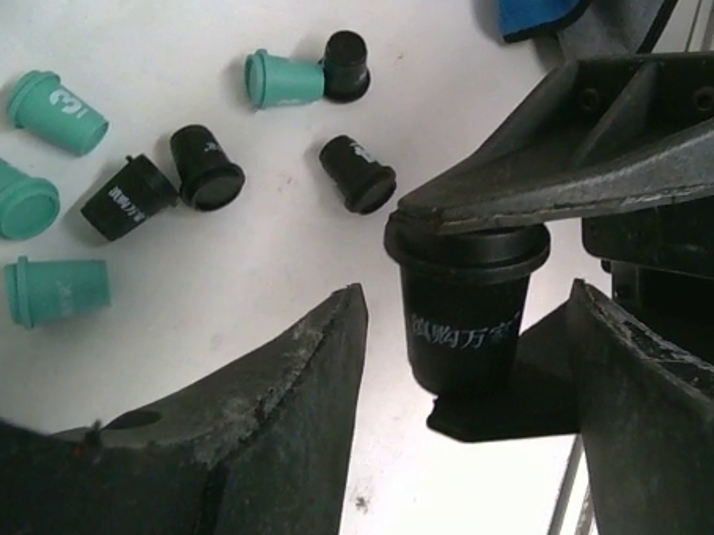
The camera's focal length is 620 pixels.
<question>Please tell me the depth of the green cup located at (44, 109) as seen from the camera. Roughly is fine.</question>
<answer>Estimated at 325 mm.</answer>
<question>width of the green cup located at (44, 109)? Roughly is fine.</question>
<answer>Maybe 28 mm.</answer>
